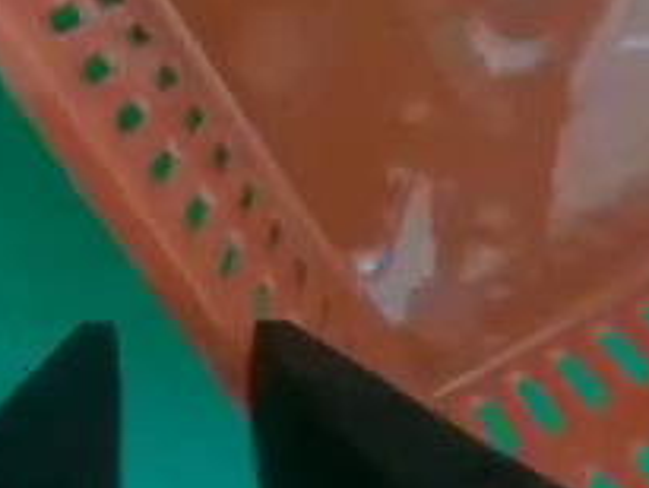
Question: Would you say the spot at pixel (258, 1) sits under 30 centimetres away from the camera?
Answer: yes

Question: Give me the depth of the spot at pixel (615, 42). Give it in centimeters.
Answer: 15.2 centimetres from the camera.

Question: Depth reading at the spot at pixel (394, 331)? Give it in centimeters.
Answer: Roughly 15.3 centimetres from the viewpoint.

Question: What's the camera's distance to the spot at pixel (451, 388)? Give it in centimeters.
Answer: Somewhere near 15.5 centimetres.

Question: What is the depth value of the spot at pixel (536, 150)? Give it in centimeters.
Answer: 15.2 centimetres.

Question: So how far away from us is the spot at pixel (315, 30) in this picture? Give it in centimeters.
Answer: About 14.2 centimetres from the camera.

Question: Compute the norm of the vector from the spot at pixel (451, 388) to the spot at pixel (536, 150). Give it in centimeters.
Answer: Somewhere around 3.5 centimetres.

